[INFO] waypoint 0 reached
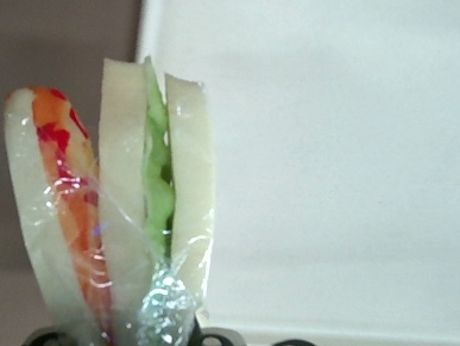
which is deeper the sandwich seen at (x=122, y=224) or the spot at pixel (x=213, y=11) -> the spot at pixel (x=213, y=11)
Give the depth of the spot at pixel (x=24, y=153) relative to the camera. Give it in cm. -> 11.7 centimetres
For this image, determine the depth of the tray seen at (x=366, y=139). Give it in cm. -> 27.7 centimetres
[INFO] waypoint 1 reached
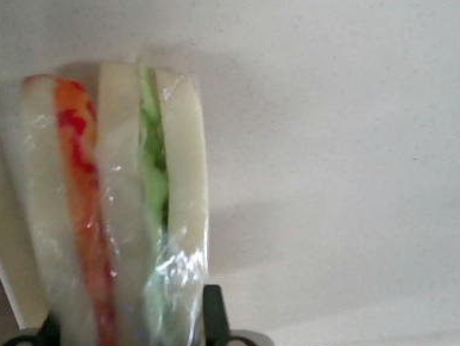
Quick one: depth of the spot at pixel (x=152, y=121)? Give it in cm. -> 13.7 centimetres
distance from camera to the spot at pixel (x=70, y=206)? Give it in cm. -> 12.0 centimetres
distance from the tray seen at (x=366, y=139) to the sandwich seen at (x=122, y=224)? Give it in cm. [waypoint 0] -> 19.4 centimetres
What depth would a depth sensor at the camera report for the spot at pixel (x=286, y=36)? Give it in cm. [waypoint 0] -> 23.7 centimetres
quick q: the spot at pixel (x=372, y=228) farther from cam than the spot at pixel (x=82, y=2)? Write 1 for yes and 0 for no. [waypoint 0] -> 1
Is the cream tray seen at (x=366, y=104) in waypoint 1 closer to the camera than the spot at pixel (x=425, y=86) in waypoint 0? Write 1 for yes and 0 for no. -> 1
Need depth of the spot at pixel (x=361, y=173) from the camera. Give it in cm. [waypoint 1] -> 18.6 centimetres
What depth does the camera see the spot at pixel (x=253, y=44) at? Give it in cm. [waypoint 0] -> 23.6 centimetres
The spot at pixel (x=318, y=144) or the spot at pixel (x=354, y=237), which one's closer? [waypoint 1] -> the spot at pixel (x=318, y=144)
